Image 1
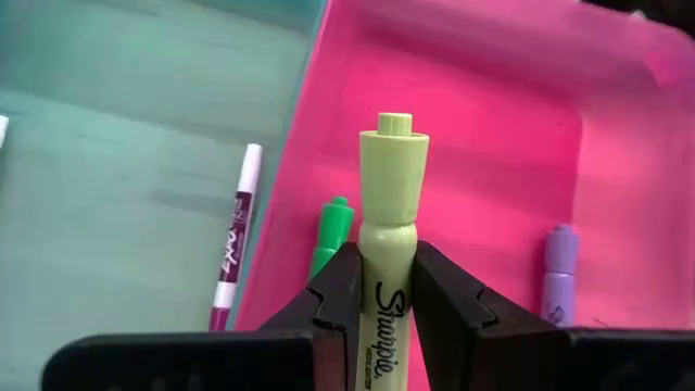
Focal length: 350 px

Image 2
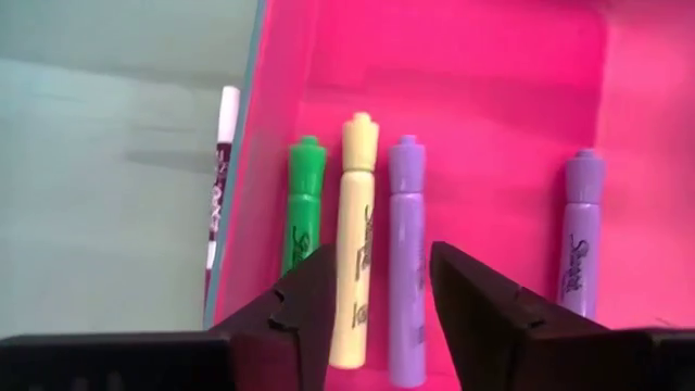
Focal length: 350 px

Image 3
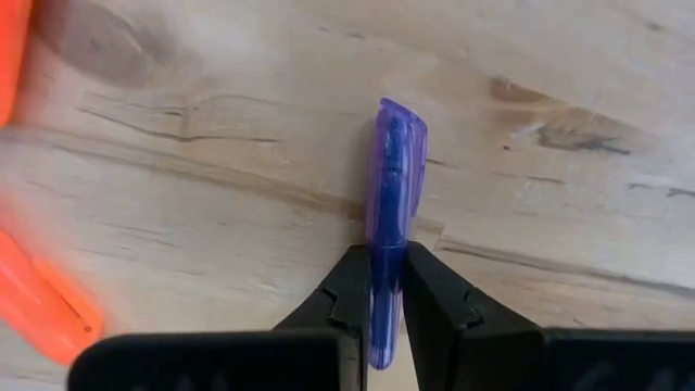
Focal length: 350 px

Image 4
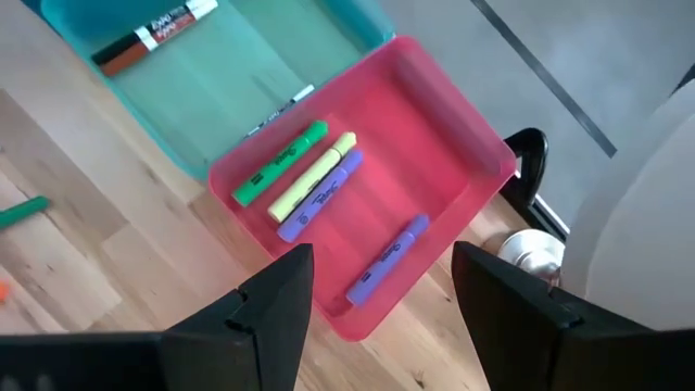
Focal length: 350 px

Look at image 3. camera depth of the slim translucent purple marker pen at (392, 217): 3.6 inches
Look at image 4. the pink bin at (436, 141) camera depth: 16.4 inches
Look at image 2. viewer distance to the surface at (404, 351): 6.5 inches
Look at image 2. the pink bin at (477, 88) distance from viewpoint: 7.5 inches
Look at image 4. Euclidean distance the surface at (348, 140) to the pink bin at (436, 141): 4.5 inches
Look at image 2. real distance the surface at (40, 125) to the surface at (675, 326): 13.8 inches
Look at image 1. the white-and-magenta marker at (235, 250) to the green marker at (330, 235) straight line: 2.0 inches
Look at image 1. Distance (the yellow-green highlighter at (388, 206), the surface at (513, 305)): 1.5 inches
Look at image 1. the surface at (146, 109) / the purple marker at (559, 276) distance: 10.0 inches
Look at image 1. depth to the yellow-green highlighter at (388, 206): 3.6 inches
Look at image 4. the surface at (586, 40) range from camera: 72.1 inches
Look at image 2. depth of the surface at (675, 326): 7.6 inches
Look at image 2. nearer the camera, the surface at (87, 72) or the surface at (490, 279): the surface at (490, 279)
